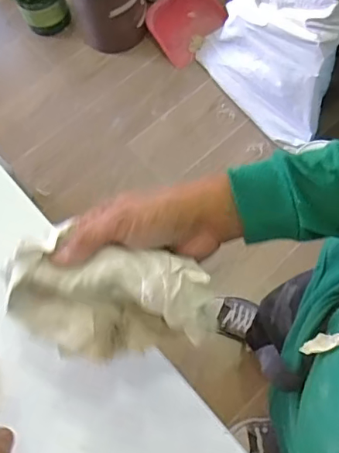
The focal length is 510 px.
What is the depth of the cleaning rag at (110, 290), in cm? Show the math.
Opposite edges: (6, 264), (206, 333)
Real size ≈ 17.9 cm
Size in pixels = √((206 − 6)² + (333 − 264)²) = 212 px
Depth = focal length × real size ÷ size in pixels = 510 × 17.9 ÷ 212 = 43.1 cm
